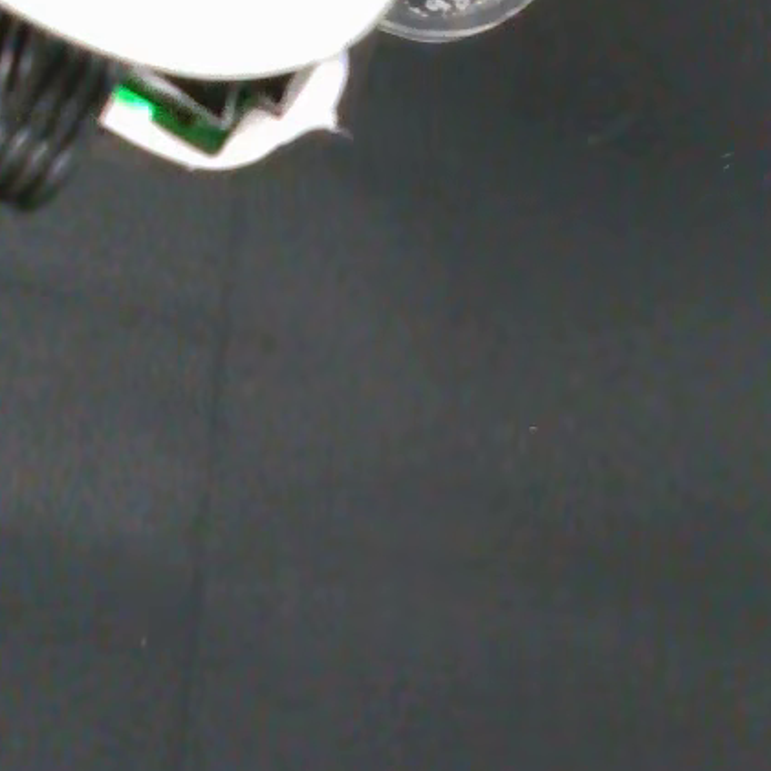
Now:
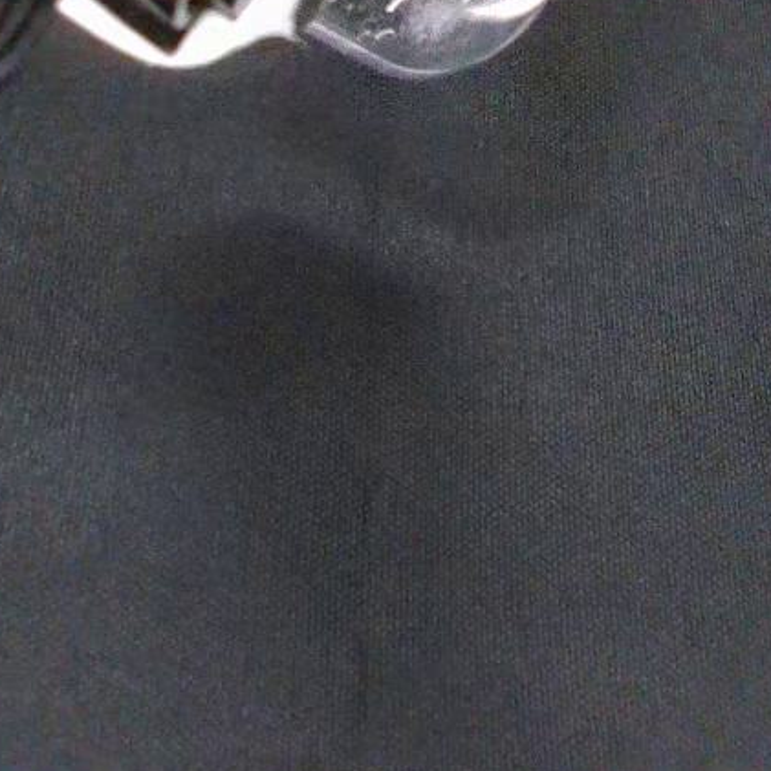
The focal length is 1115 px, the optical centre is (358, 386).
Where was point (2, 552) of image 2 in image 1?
[32, 516]
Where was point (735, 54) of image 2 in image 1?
[413, 296]
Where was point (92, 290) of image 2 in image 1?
[78, 393]
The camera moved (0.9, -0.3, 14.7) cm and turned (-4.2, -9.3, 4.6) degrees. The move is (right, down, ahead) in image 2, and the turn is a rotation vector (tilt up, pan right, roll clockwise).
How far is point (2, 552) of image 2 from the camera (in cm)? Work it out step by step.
In image 1: (32, 516)
Lens distortion: small
With the camera's turn undone = (32, 516) rotated by (4.2, 9.3, -4.6) degrees = (230, 448)
Disparity in x = 230 - 2 = 228 px
Pixels from centre = 230 - 358 = -128 px
Depth = (focal length * move right - pixels from centre * move ahead) / disparity = (1115 * 0.9 - (-128) * 14.7) / 228 = (1003.5 - (-1881.6)) / 228 = 2885.1 / 228 = 12.7 cm
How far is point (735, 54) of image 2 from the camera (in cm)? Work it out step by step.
In image 1: (413, 296)
Lens distortion: small
With the camera's turn undone = (413, 296) rotated by (4.2, 9.3, -4.6) degrees = (588, 199)
Disparity in x = 588 - 735 = -147 px
Pixels from centre = 588 - 358 = 230 px
Depth = (focal length * move right - pixels from centre * move ahead) / disparity = (1115 * 0.9 - 230 * 14.7) / (-147) = (1003.5 - 3381) / (-147) = -2377.5 / (-147) = 16.2 cm
